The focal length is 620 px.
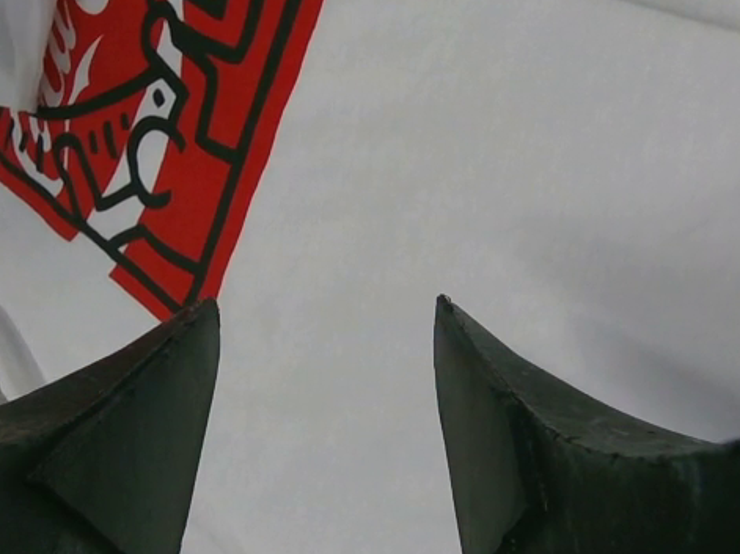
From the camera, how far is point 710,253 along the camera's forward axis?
6.93 inches

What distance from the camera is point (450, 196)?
0.212 meters

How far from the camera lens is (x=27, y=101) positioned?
32.1 centimetres

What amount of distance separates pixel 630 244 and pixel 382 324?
92mm

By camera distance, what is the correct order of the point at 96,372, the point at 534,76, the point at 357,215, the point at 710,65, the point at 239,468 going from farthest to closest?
the point at 239,468 → the point at 357,215 → the point at 534,76 → the point at 710,65 → the point at 96,372

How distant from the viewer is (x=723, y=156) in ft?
0.559

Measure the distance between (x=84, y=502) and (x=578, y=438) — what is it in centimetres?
5.9

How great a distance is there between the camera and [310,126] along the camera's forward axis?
0.236 m

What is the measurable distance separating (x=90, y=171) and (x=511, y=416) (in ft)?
0.942

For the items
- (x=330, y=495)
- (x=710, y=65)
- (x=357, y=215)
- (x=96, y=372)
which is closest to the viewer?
(x=96, y=372)

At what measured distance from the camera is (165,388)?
0.106 meters

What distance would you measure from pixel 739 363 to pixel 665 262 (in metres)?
0.034

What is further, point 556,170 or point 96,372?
point 556,170

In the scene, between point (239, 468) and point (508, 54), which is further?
point (239, 468)

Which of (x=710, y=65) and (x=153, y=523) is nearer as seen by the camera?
(x=153, y=523)

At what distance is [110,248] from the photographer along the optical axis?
0.309 m

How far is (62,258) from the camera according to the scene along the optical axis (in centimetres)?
33.2

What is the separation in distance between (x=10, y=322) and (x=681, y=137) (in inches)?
14.51

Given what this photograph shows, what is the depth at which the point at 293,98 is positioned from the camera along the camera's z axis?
0.238 m

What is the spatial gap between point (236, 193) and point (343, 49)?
0.077 metres

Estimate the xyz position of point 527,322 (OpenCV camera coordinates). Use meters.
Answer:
(0.051, 0.015, 0.207)

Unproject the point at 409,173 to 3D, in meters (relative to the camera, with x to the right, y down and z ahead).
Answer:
(0.014, -0.037, 0.219)

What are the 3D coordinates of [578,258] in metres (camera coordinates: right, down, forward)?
(0.065, -0.006, 0.195)
